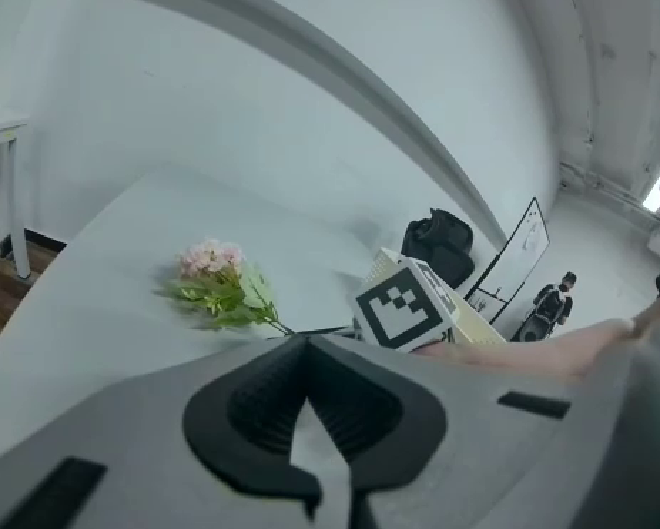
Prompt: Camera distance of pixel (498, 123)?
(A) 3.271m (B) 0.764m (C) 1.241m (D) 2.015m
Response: C

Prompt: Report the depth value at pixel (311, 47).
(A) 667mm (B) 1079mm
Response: A

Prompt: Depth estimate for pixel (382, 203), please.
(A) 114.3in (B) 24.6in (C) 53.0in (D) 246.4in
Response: C

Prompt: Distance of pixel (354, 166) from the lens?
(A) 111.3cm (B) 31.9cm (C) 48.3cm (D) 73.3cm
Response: A

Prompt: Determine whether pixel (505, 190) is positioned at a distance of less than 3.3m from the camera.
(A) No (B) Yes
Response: B

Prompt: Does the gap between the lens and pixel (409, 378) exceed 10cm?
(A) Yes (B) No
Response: B

